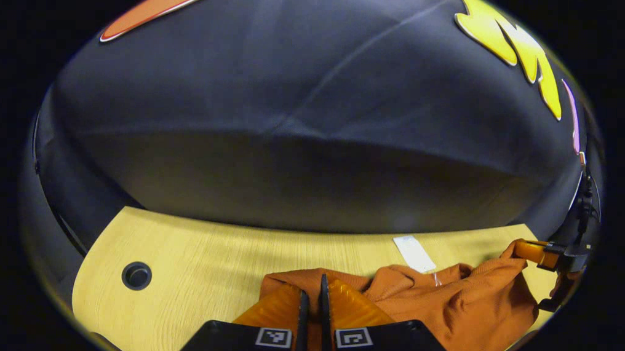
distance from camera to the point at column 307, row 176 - 0.213 meters
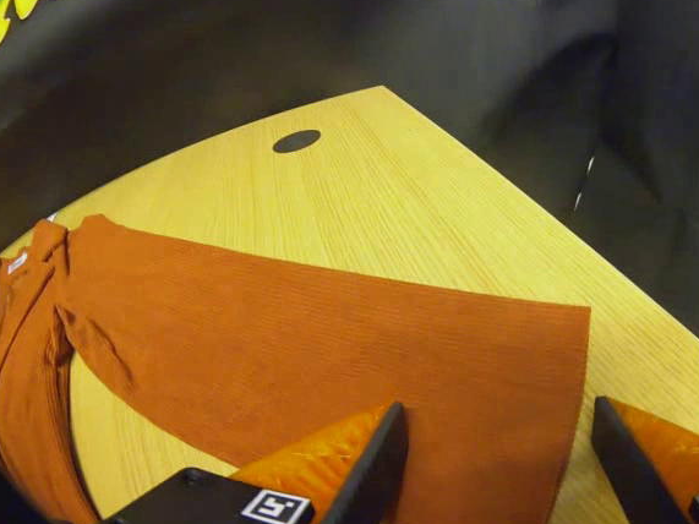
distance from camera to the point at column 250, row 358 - 0.194 meters
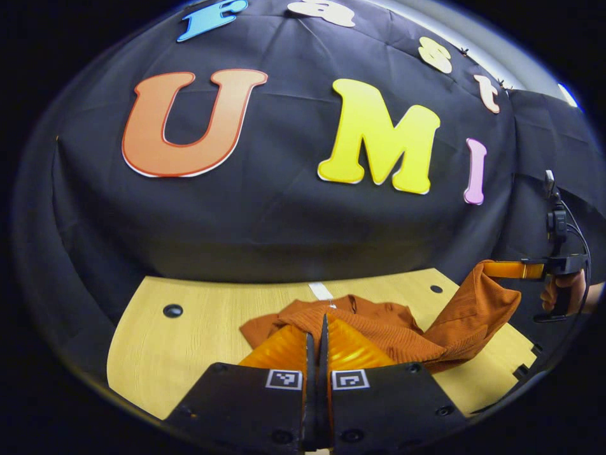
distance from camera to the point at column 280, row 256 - 0.506 meters
